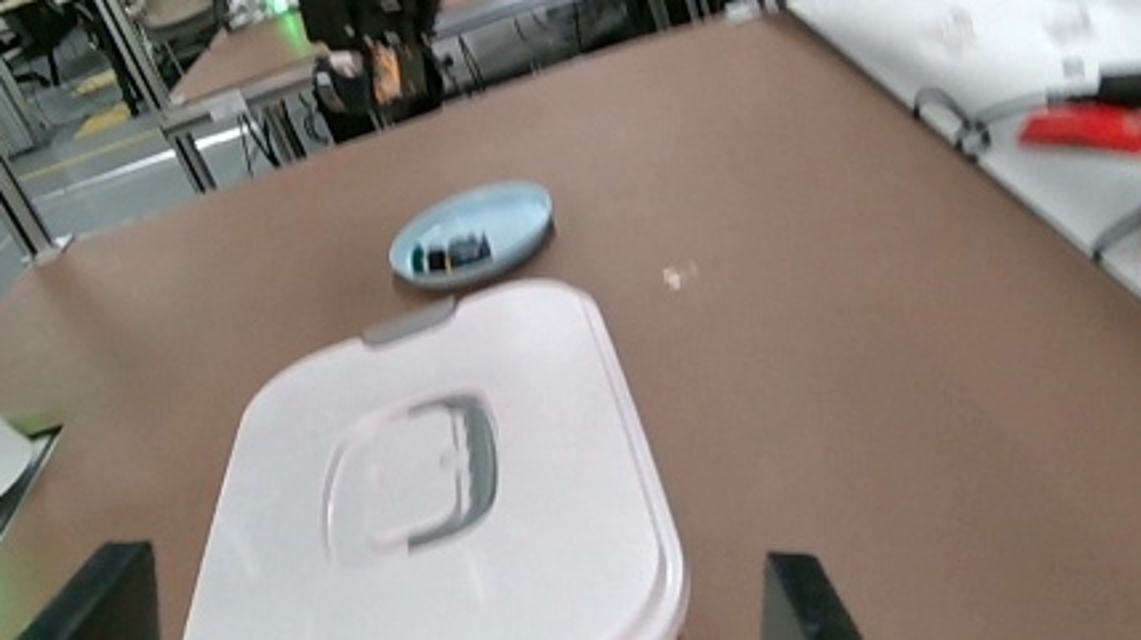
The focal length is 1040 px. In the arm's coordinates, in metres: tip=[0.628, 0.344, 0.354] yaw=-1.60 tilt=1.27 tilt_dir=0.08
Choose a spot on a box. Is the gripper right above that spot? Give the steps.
Box: pixel (441, 553)
Going straight down, the gripper lands: below the image
Offset right in the image ≈ -0.100 m
Offset up in the image ≈ 0.231 m
Image right, in the arm's axes = (cos(yaw), sin(yaw)) = (cos(-1.60), sin(-1.60)) = (-0.029, -1.000)
Image up, in the arm's axes = (-sin(yaw), cos(yaw)) = (1.000, -0.029)
Move = offset right * image right + offset up * image up = -0.100 * (-0.029, -1.000) + 0.231 * (1.000, -0.029) = (0.234, 0.093) m
Target = tip + move = (0.628, 0.344) + (0.234, 0.093) = (0.862, 0.437) m
Distance to move = sqrt(0.234^2 + 0.093^2) = 0.252 m
Lined up (within 0.02 m)? 0.252 >= 0.02, so no
